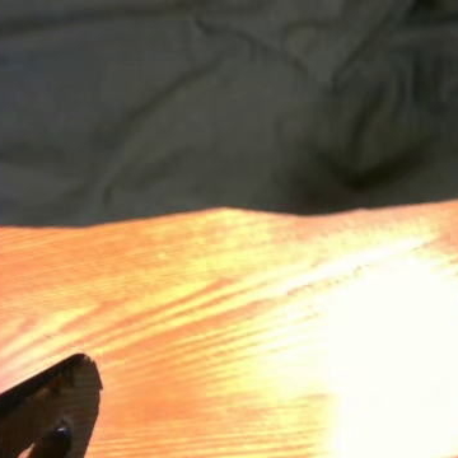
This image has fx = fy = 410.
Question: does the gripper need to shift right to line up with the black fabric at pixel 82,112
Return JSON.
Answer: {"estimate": false}

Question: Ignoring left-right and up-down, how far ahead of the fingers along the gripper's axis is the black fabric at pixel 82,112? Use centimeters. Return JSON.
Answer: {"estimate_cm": 21.5}

